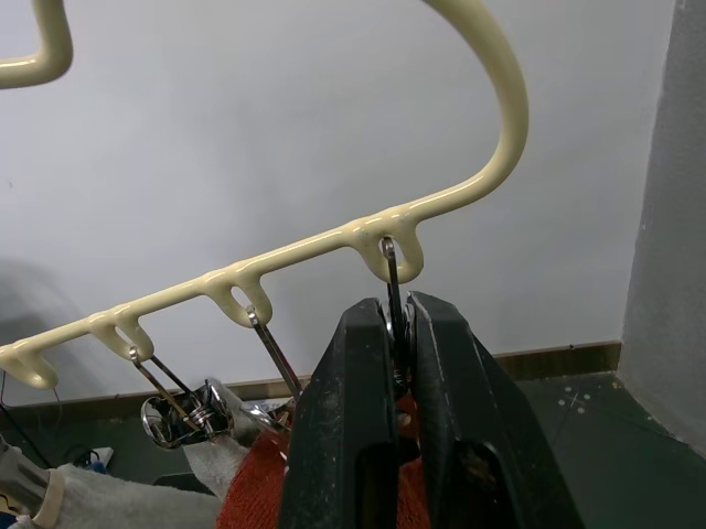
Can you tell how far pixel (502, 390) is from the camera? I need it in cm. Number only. 7.0
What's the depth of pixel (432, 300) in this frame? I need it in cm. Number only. 9.3
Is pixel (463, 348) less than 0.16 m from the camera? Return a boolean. true
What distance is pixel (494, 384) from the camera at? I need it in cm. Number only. 7.1
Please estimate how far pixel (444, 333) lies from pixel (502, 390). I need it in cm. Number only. 1.5
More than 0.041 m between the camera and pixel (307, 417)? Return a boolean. true
